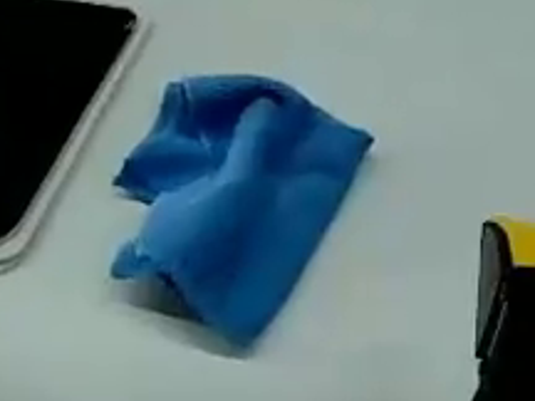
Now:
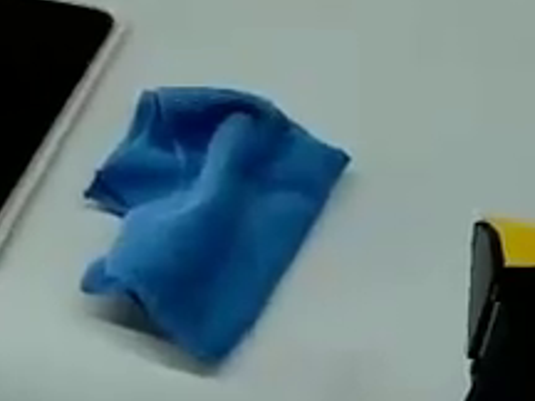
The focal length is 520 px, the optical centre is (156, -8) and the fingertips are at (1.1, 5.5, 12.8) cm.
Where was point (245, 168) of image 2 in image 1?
[271, 152]
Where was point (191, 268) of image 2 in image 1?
[222, 250]
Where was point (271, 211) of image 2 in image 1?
[298, 192]
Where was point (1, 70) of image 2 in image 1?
[26, 71]
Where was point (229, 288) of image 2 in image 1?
[259, 269]
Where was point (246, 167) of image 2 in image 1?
[272, 151]
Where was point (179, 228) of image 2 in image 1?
[209, 212]
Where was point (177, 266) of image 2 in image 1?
[207, 248]
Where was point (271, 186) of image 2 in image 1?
[297, 169]
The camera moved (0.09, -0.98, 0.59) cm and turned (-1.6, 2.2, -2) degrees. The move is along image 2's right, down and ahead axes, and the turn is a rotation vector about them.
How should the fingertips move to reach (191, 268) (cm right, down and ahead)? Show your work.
Match in image 1: (222, 250)
Lens distortion: too large to triangulate
Depth by eye ≈ 15.1 cm
Right of the camera ≈ 1.1 cm
Down from the camera ≈ 8.9 cm
From the fingertips = (right, down, depth) - fingertips = (1.1, 8.9, 15.1) - (1.1, 5.5, 12.8) = (0.0, 3.4, 2.3) cm
Between the fingers? no
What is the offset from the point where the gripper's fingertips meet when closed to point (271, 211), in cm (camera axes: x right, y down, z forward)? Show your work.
Match in image 1: (298, 192)
Lens distortion: large, but it has little effect on this depth
Corrected for the turn = (298, 192) rotated by (1.6, -2.2, 2) degrees = (269, 178)
Disparity in y = 178 - 211 = -33 px
Pixels from centre = 178 - (-8) = 186 px
Depth = (focal length × move down - pixels from centre × move ahead) / disparity = (520 × (-0.98) - 186 × 0.59) / (-33) = (-509.6 - 109.74) / (-33) = -619.34 / (-33) = 18.8 cm
Right of the camera ≈ 4.5 cm
Down from the camera ≈ 8.6 cm
From the fingertips = (right, down, depth) - fingertips = (4.5, 8.6, 18.8) - (1.1, 5.5, 12.8) = (3.4, 3.1, 6.0) cm
Between the fingers? no
